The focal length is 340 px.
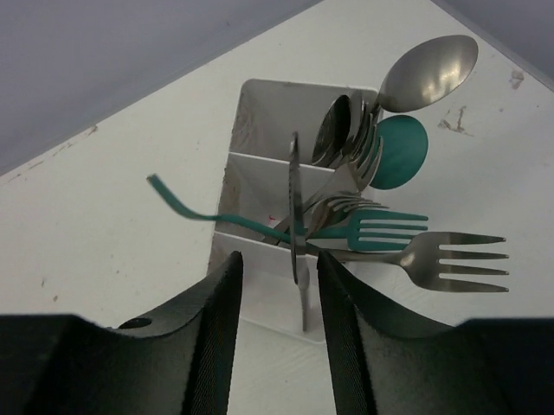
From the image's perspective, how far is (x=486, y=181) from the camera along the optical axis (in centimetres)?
30.3

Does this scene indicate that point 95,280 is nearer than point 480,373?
No

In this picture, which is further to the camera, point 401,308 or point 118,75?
point 118,75

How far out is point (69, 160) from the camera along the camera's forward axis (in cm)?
42.5

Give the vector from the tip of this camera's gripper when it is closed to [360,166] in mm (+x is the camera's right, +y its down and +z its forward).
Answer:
(45, -44, 44)

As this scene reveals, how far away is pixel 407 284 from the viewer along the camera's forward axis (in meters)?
0.281

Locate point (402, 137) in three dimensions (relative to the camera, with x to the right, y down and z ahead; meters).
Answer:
(0.062, -0.039, 0.176)

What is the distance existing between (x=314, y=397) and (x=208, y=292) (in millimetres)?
206

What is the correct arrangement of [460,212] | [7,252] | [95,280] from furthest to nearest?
[7,252] → [95,280] → [460,212]

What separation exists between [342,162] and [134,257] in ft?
0.811

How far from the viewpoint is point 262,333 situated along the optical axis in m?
0.288

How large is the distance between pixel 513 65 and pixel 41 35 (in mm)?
508

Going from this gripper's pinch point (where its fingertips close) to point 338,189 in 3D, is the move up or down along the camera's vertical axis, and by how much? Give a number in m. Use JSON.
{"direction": "up", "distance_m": 0.032}

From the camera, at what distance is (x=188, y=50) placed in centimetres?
46.0

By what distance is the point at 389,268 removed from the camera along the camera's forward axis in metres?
0.289

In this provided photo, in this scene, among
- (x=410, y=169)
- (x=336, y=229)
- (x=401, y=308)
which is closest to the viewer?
(x=401, y=308)

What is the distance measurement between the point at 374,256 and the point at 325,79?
278mm

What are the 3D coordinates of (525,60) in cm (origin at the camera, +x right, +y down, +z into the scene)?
(27.4, -17.4, 38.2)

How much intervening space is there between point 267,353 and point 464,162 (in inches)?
9.72

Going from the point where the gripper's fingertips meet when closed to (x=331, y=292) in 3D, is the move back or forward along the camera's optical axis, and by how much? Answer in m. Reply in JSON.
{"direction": "back", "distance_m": 0.037}

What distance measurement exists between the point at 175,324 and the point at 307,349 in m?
0.224

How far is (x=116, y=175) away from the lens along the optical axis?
39.8 cm

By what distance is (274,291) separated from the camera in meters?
0.298

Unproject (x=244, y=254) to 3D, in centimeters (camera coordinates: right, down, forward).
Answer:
(-3.0, 3.1, 25.6)

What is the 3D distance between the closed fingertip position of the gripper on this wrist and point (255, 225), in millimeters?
111

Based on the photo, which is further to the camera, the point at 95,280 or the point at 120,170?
the point at 120,170

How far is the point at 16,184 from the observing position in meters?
0.426
